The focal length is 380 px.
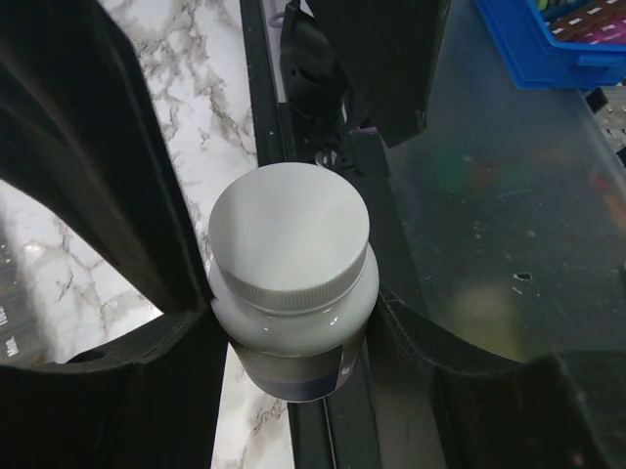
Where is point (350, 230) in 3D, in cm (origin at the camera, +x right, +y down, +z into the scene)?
(0.8, -0.2, 8.9)

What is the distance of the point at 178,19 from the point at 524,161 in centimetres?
52.8

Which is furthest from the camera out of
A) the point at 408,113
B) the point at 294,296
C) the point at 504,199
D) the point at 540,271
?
the point at 504,199

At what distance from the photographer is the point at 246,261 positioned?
0.085 m

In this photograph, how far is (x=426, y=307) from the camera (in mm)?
410

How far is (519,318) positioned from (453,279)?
0.085 meters

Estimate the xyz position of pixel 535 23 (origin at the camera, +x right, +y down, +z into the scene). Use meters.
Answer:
(0.319, -0.312, 0.549)

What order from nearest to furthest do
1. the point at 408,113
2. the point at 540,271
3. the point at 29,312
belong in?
the point at 408,113, the point at 29,312, the point at 540,271

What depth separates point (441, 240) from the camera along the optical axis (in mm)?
451

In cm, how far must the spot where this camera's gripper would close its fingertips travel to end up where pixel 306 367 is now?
4.4

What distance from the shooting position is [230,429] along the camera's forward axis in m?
0.328

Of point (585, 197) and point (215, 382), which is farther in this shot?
point (585, 197)

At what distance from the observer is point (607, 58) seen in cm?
55.2

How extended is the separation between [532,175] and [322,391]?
512 mm

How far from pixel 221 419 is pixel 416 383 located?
30.7 cm

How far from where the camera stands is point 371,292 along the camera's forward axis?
10.7 cm

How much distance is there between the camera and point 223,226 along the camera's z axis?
90 mm

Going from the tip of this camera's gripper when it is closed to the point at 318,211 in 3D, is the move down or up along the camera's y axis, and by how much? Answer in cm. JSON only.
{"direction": "up", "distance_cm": 2.5}

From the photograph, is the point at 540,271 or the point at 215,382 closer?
the point at 215,382

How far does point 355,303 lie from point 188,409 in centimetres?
5.1

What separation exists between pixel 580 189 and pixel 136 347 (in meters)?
0.613

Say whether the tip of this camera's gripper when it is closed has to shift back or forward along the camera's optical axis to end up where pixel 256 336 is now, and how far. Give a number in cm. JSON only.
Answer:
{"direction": "back", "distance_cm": 5.2}

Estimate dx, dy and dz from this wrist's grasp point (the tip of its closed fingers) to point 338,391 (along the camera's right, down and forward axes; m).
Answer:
(0.028, 0.125, 0.210)

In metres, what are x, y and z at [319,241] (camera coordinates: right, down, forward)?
(0.001, 0.001, 0.087)

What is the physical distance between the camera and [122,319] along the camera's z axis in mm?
351

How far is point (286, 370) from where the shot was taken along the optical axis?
109mm

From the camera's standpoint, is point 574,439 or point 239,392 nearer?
point 574,439
